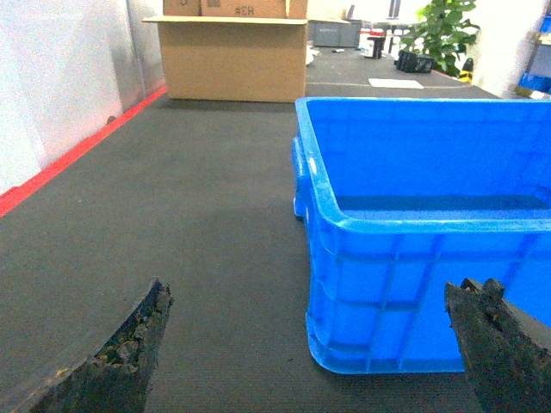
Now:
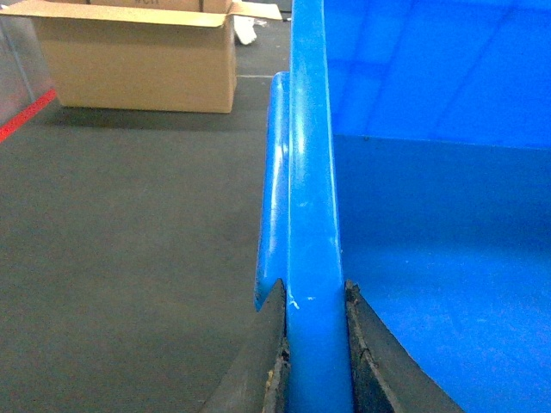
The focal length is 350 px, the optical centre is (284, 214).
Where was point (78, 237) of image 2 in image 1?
[205, 164]
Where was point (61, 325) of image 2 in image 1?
[207, 203]
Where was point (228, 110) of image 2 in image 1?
hidden
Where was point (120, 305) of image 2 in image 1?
[246, 195]
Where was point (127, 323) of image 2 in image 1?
[254, 204]
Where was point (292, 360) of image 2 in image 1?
on the gripper
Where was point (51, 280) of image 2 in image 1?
[192, 182]
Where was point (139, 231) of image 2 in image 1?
[248, 162]
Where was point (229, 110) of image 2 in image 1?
hidden
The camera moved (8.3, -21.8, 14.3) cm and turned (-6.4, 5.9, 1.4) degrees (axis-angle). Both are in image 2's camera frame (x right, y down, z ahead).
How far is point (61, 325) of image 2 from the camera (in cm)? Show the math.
Match in image 1: (207, 203)
Lens distortion: small
With the camera's turn undone = (207, 203) rotated by (6.4, -5.9, -1.4) degrees = (166, 165)
Shift in y = 165 − 325 = -160 px
Pixels from centre = 165 − 214 = -49 px
Depth = (focal length × move down − pixels from centre × move ahead) / shift = (350 × (-21.8) − (-49) × 14.3) / (-160) = (-7630 − (-700.7)) / (-160) = -6929.3 / (-160) = 43.3 cm
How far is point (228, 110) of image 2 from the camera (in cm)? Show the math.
Match in image 1: hidden, so can't triangulate
Depth by eye ≈ 95.8 cm
